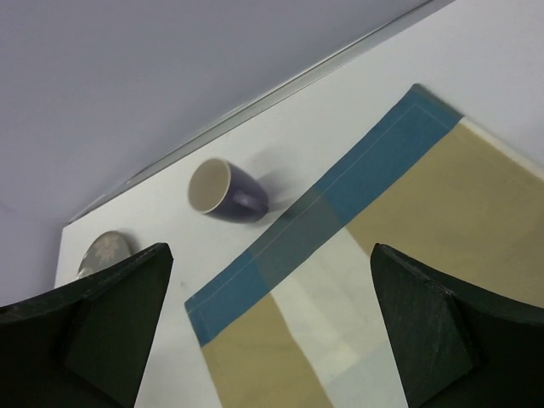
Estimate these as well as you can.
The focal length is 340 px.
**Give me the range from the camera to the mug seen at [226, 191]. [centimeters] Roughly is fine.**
42 centimeters

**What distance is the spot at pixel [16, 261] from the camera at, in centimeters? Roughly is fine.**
82 centimeters

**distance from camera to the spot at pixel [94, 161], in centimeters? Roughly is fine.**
72 centimeters

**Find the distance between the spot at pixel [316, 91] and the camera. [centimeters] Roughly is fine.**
53 centimeters

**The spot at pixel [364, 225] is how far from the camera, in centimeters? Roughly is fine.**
41 centimeters

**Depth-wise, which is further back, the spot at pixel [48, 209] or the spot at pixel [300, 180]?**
The spot at pixel [48, 209]

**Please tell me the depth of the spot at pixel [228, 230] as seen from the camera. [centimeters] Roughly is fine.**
54 centimeters

